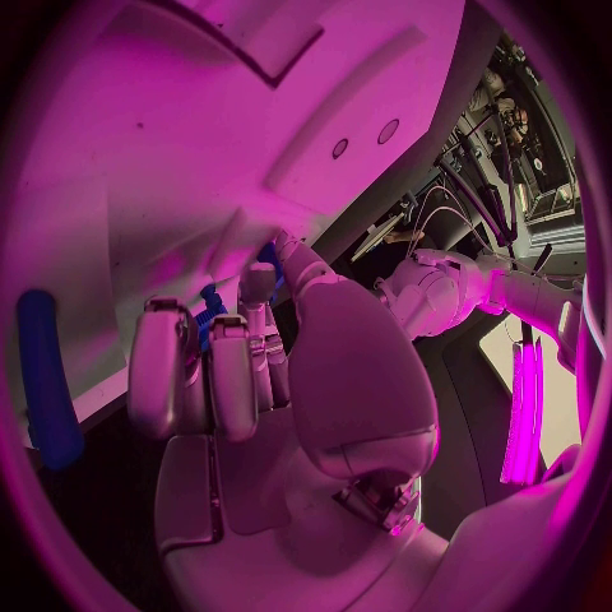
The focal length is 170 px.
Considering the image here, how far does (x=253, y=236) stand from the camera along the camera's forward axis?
107 millimetres

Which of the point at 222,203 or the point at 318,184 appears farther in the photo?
the point at 318,184

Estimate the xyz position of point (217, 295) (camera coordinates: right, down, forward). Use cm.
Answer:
(-6.9, -0.7, 12.9)

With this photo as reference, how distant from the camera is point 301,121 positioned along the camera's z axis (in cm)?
6.3

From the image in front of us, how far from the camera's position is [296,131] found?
0.067 meters

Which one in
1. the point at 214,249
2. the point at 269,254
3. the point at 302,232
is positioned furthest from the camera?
the point at 302,232

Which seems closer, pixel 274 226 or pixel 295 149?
pixel 295 149

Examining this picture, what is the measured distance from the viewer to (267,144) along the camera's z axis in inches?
2.54

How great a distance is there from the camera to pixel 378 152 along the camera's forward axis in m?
0.117

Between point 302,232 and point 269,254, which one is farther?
point 302,232

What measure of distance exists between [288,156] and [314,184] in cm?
3.3

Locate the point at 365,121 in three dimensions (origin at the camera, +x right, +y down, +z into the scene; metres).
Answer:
(0.037, -0.088, 0.075)

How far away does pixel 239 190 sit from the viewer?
0.076 meters

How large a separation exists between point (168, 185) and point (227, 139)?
0.026 m

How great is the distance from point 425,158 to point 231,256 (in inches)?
15.60

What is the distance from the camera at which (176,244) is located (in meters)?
0.071

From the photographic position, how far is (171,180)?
0.150ft

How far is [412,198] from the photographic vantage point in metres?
0.979

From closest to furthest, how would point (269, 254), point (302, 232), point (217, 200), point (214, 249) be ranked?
point (217, 200) < point (214, 249) < point (269, 254) < point (302, 232)

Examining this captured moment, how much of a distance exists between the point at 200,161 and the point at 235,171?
0.061 feet

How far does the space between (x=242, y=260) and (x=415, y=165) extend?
343mm

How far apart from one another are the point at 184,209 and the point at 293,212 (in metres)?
0.084

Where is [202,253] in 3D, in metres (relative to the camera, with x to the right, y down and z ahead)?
(-0.061, -0.026, 0.092)
